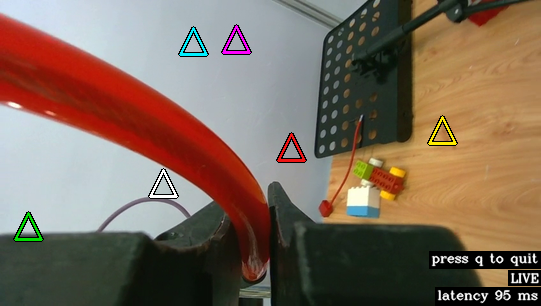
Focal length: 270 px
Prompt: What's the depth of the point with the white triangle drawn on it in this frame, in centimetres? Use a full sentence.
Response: The distance from the camera to the point with the white triangle drawn on it is 64.6 centimetres.

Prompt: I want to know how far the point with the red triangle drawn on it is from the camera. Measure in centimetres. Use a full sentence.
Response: In this image, the depth of the point with the red triangle drawn on it is roughly 78.4 centimetres.

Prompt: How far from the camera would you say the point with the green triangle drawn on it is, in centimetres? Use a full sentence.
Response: Measured from the camera, the point with the green triangle drawn on it is 54.1 centimetres away.

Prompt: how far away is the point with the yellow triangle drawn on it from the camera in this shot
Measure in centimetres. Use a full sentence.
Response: The point with the yellow triangle drawn on it is at a depth of 47.6 centimetres.

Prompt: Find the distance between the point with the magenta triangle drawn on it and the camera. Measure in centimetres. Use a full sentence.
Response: The distance between the lens and the point with the magenta triangle drawn on it is 75.7 centimetres.

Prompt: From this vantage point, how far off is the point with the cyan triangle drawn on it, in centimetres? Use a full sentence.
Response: In camera coordinates, the point with the cyan triangle drawn on it has a depth of 70.9 centimetres.

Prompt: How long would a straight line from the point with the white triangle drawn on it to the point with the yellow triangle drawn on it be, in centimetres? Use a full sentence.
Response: The 3D distance between the point with the white triangle drawn on it and the point with the yellow triangle drawn on it comes to 58.9 centimetres.

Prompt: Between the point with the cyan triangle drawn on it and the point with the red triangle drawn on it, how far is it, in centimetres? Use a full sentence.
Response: As the crow flies, the point with the red triangle drawn on it to the point with the cyan triangle drawn on it is 38.6 centimetres.

